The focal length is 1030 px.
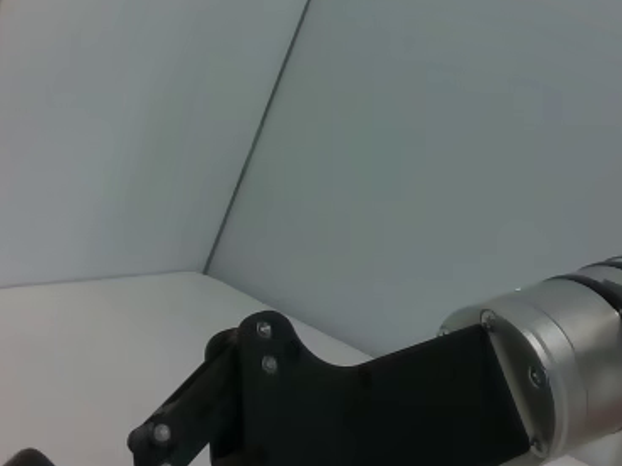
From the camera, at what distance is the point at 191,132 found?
2.722 ft

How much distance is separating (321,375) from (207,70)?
547 mm

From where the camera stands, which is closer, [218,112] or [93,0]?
[93,0]

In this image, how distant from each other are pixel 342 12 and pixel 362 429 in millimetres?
663

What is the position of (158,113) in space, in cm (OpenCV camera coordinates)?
(-11.5, -9.0, 77.2)

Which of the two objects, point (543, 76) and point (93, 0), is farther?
point (543, 76)

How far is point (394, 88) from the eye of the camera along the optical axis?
89.5 cm

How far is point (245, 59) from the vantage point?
0.861 meters

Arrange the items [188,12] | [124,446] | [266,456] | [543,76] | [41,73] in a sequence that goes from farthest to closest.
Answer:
[543,76], [188,12], [41,73], [124,446], [266,456]

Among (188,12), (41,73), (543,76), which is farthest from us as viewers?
(543,76)

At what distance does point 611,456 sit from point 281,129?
396 mm

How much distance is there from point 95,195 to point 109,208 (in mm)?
26

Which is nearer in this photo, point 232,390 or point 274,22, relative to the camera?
point 232,390

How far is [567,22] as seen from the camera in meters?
0.843

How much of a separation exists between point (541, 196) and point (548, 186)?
10 mm

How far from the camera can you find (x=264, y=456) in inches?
11.06

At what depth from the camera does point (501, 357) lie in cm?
32.2

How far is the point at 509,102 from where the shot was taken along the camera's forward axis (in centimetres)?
86.2

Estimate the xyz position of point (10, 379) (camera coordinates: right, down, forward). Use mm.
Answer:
(-163, 79, 566)

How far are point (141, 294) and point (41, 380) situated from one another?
235 millimetres

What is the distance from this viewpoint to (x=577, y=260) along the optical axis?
2.792 feet

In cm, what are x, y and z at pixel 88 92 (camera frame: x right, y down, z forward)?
(-14.8, -9.4, 68.1)

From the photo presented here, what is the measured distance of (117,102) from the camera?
71.6cm
